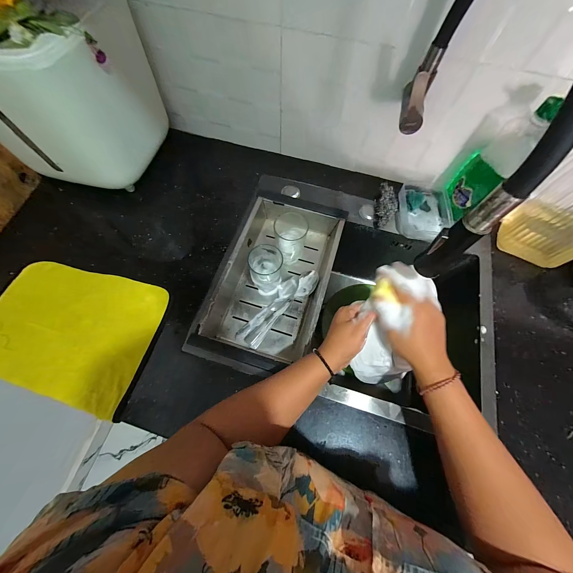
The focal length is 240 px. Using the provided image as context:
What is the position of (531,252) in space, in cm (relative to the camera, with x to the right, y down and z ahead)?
(48.1, -6.7, 48.0)

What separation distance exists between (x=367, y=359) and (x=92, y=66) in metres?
0.61

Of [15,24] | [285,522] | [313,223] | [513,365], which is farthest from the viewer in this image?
[313,223]

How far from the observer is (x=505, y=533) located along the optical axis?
0.801 ft

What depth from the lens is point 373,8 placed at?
358mm

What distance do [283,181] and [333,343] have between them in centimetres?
41.0

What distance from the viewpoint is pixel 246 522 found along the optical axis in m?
0.18

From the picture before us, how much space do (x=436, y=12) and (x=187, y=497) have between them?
63.2 centimetres

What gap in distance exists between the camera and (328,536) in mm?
194

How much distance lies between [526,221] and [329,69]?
458 millimetres

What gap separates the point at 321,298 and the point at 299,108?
389mm

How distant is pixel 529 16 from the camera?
1.031ft

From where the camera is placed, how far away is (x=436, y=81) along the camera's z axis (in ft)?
1.29

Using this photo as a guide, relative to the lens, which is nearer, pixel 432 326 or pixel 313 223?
pixel 432 326

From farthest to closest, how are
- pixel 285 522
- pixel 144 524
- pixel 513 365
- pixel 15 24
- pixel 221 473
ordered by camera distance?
pixel 513 365, pixel 15 24, pixel 221 473, pixel 285 522, pixel 144 524

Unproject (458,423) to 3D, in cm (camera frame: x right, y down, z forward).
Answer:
(20.9, 16.6, 29.7)

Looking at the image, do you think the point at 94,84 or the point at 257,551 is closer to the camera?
the point at 257,551

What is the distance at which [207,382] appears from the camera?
39.0 cm

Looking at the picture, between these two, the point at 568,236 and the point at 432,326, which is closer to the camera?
the point at 432,326

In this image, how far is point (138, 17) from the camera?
423 millimetres

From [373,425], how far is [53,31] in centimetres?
71.9

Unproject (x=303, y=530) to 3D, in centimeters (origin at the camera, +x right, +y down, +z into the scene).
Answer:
(1.3, 18.7, 18.8)

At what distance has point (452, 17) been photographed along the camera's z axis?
30.9 cm
